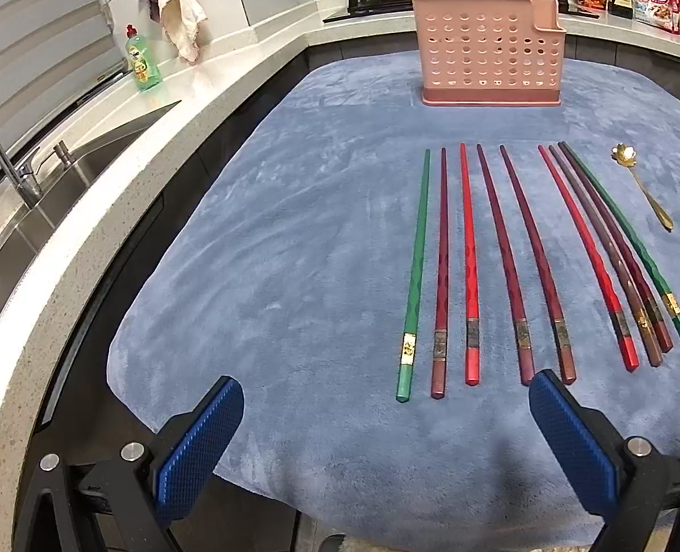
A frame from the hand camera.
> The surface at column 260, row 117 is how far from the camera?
22.5 inches
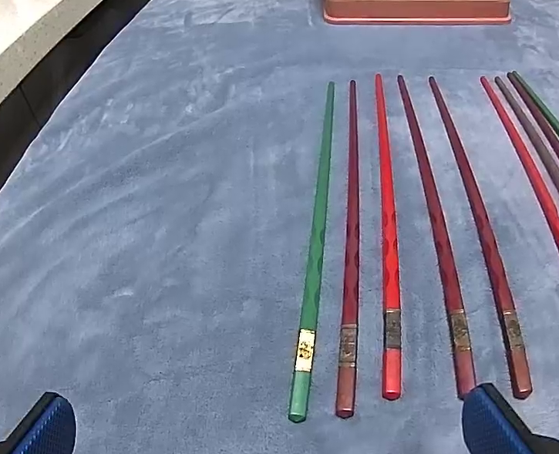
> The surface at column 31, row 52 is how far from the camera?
16.5 inches
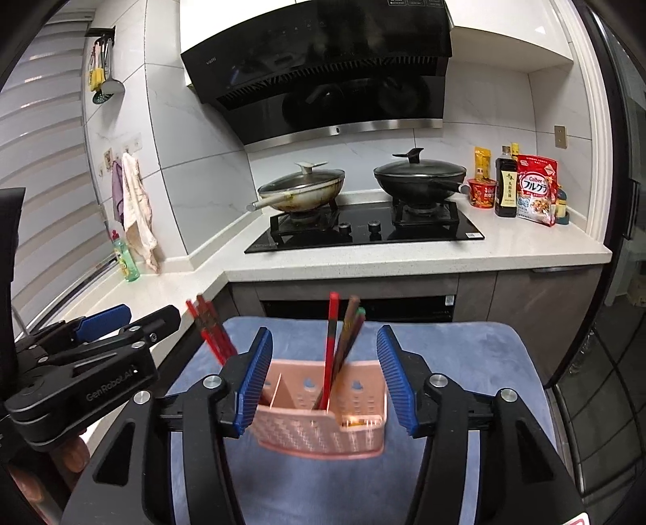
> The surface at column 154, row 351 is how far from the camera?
17.3 inches
